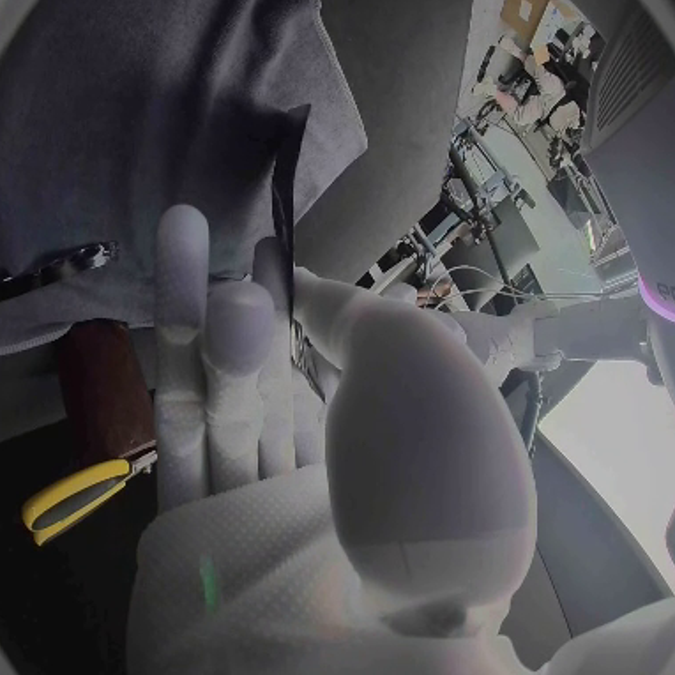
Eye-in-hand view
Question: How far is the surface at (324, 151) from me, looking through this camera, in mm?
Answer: It's about 224 mm away.

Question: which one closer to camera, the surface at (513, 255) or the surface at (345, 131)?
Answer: The closer one is the surface at (345, 131).

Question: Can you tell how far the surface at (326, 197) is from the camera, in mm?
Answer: I'd say 296 mm.

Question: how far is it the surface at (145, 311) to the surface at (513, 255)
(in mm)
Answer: Roughly 1580 mm.

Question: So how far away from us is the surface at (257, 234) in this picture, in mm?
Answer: Its depth is about 252 mm.

